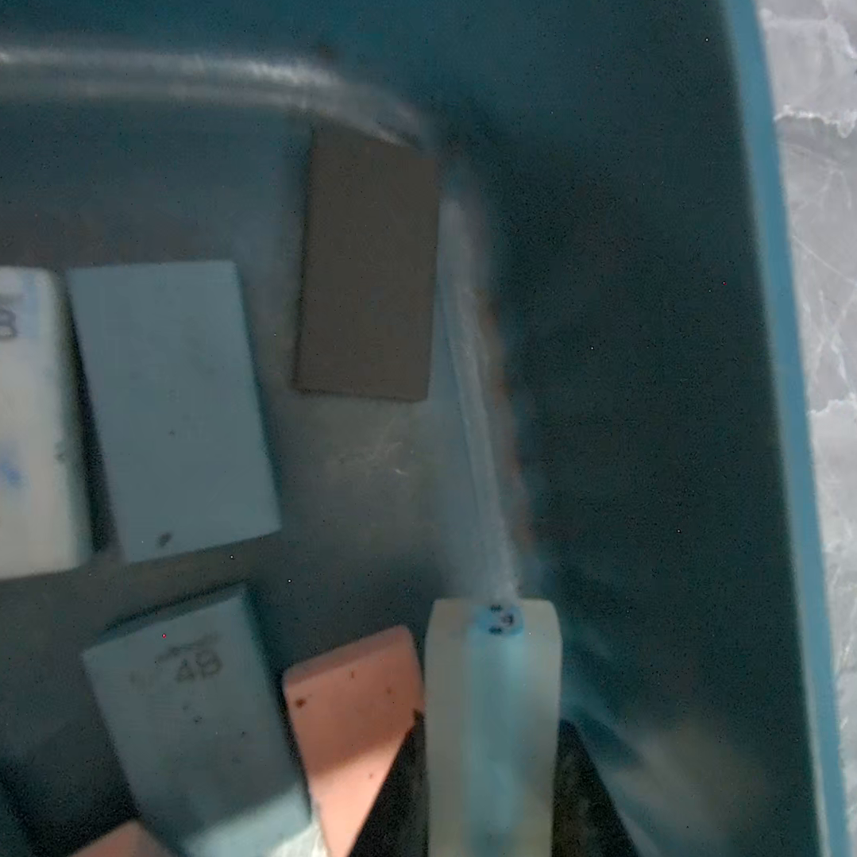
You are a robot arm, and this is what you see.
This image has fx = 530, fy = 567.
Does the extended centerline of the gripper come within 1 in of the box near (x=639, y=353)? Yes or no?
No
